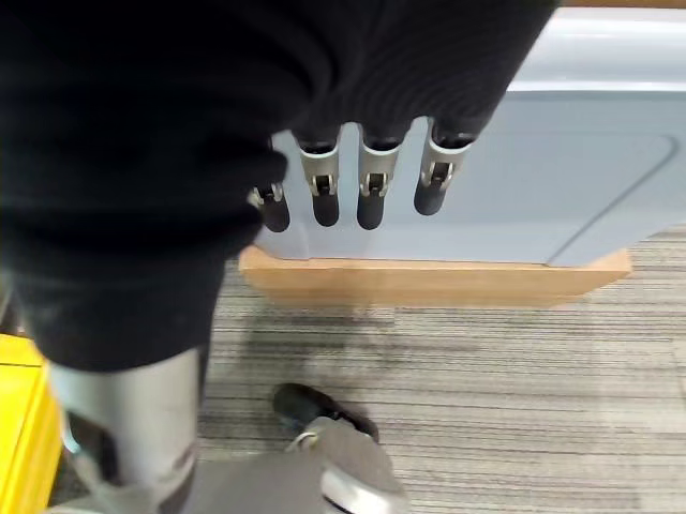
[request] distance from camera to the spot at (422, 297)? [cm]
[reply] 54.3
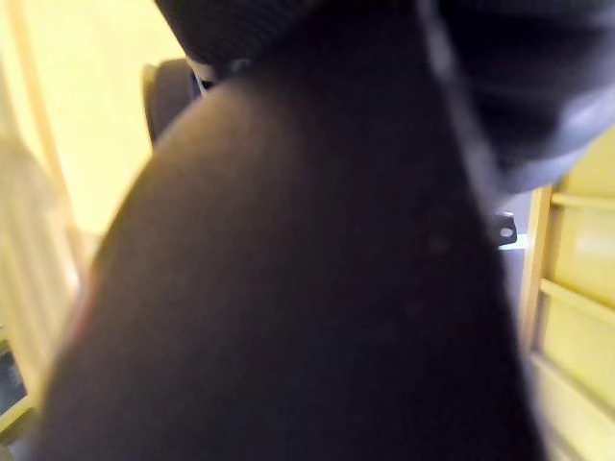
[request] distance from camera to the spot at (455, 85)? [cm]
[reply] 5.1
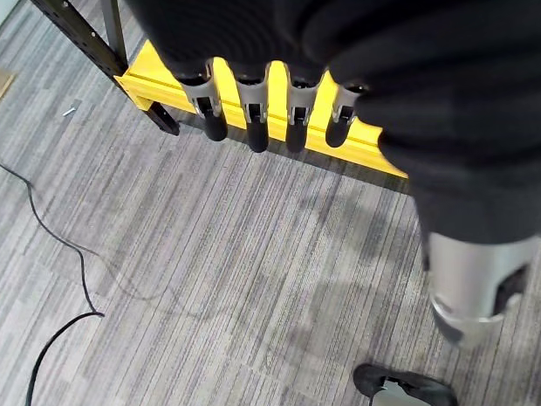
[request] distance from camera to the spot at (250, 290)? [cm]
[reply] 61.5
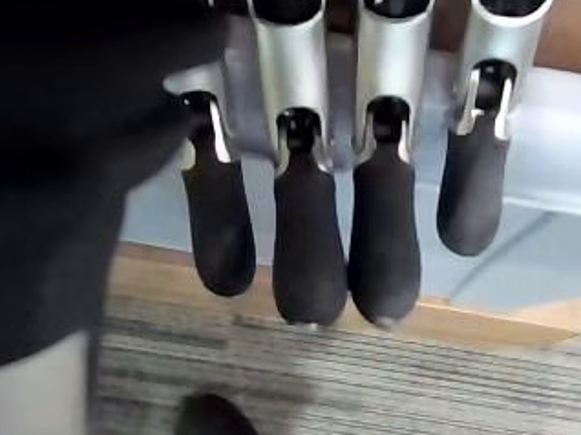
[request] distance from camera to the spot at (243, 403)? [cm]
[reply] 57.7
